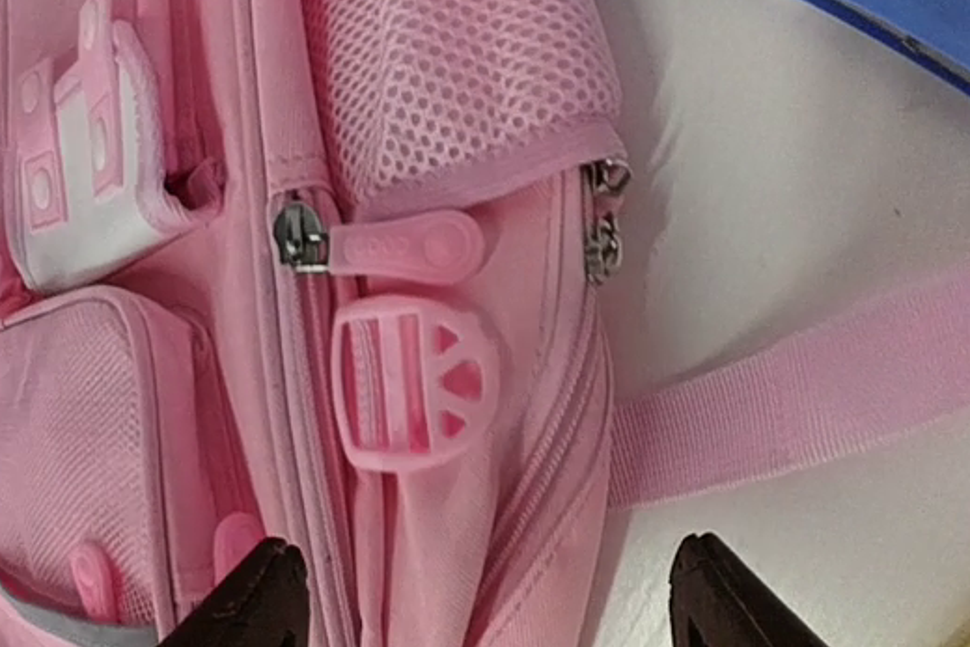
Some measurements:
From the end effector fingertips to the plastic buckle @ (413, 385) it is 1.5 in.
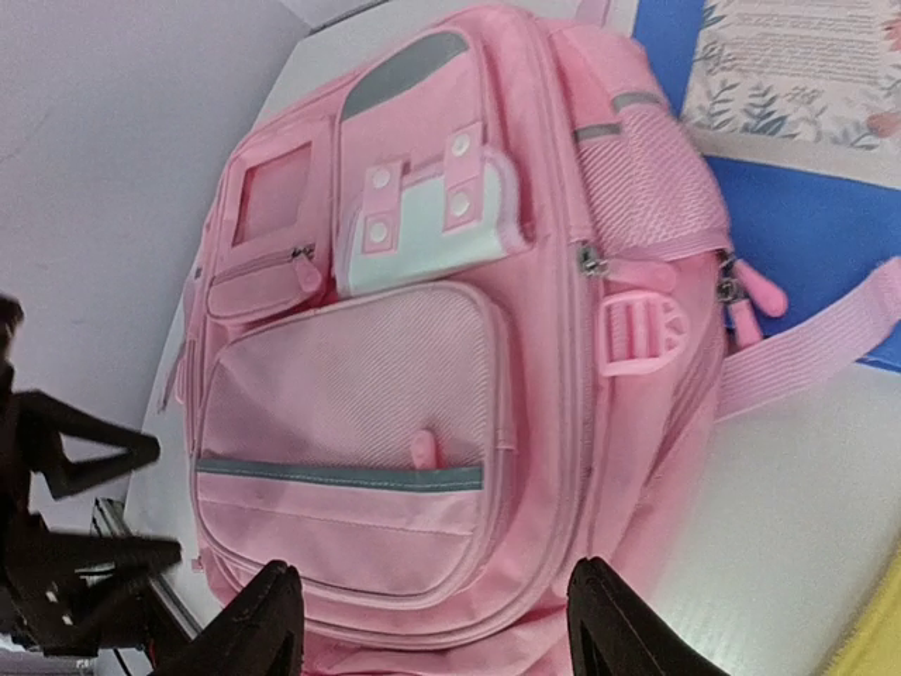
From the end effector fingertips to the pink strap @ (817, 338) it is 7.6 in.
